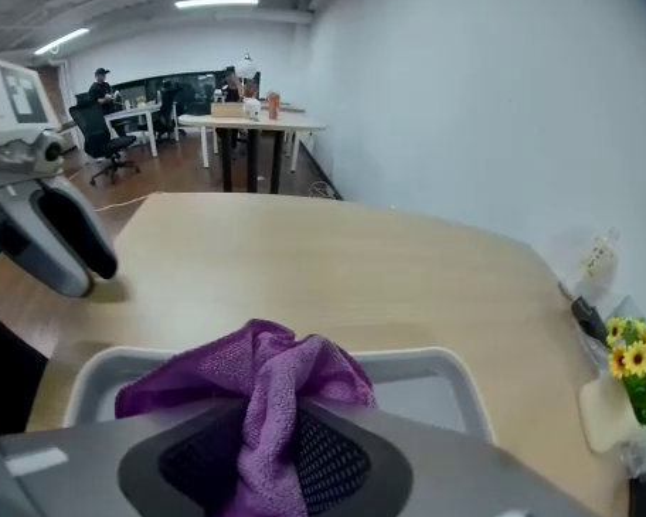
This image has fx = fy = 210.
1. I need the actual distance from pixel column 207, row 122 to the purple cloth at column 259, row 371, not the on-screen one. (in centimeters) No need to be exact.
Best guess: 134 centimetres.
2. From this vantage point, how far off is the purple cloth at column 259, row 371 in centimeters? No need to be exact.
Roughly 9 centimetres from the viewpoint.
3. Which is the more distant of pixel column 186, row 203 and pixel column 320, row 425?
Pixel column 186, row 203, by depth.
4. Report the depth value at pixel column 428, row 271. (in centimeters) No need to be exact.
29 centimetres or so.
5. How much distance separates the camera from pixel column 207, row 122 in centimeters? No need to be exact.
Looks like 98 centimetres.
6. Tell me the distance between the camera and pixel column 267, row 313. (in centimeters) No need to be exact.
Roughly 17 centimetres.
7. What's the distance from my viewpoint to pixel column 211, row 262 in centimeters? No need to be exact.
Roughly 20 centimetres from the viewpoint.
